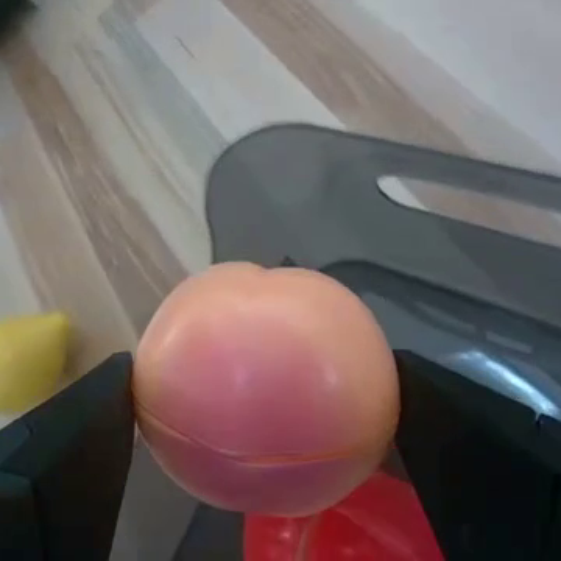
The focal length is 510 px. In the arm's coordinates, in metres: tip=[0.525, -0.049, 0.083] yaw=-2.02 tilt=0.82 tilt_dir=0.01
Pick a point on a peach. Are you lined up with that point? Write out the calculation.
Peach: at (267, 409)
Going straight down, the gripper lands at: (262, 368)
Error right in the image ≈ 0.009 m
Error up in the image ≈ -0.011 m
Image right, in the arm's axes = (cos(yaw), sin(yaw)) = (cos(-2.02), sin(-2.02)) = (-0.434, -0.901)
Image up, in the arm's axes = (-sin(yaw), cos(yaw)) = (0.901, -0.434)
Move = error right × image right + error up × image up = 0.009 × (-0.434, -0.901) + (-0.011) × (0.901, -0.434) = (-0.014, -0.003) m
Target = tip + move = (0.525, -0.049) + (-0.014, -0.003) = (0.511, -0.052) m
Length of the move = √((-0.014)² + (-0.003)²) = 0.014 m
Lined up (within 0.02 m)? 0.014 < 0.02, so yes
